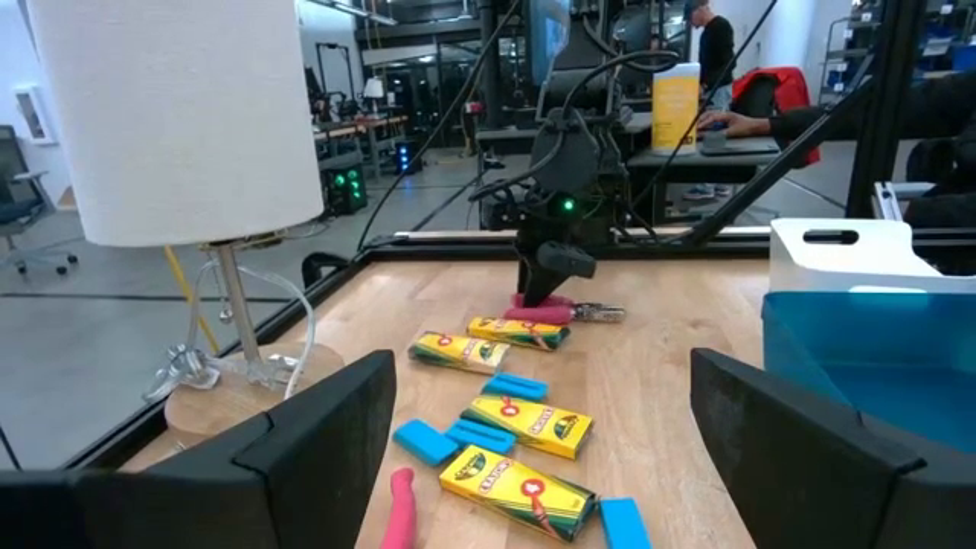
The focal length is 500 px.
the yellow crayon box at (540, 500) width across: 3.4cm.
camera range to the yellow crayon box at (540, 500): 29.7cm.
the light-blue block at (418, 436) camera distance: 36.9cm.
the light-blue block at (418, 436) distance from the yellow crayon box at (540, 500): 11.2cm.
